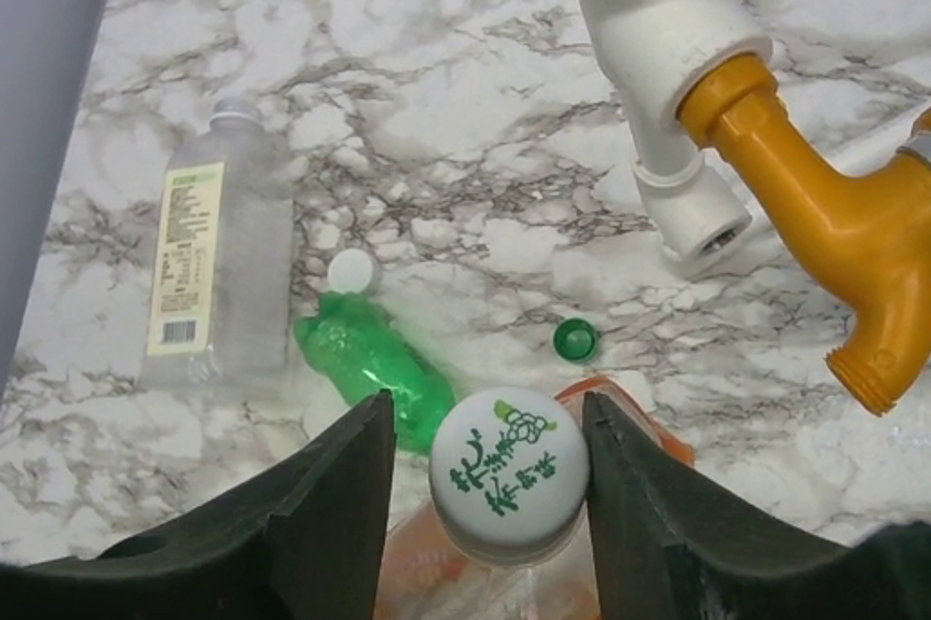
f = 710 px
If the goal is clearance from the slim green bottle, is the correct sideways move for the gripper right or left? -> Right.
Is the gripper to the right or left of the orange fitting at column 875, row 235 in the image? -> Left.
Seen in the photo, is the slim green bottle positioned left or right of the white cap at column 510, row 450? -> Left.
